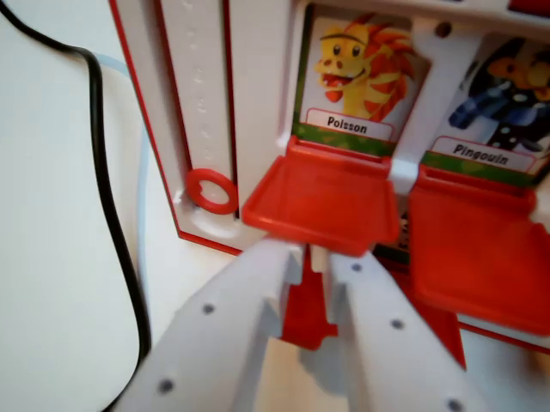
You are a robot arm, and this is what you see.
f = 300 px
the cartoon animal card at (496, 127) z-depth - 0.064 meters.
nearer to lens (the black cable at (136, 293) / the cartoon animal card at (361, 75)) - The cartoon animal card.
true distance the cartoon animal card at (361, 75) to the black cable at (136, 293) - 0.121 meters.
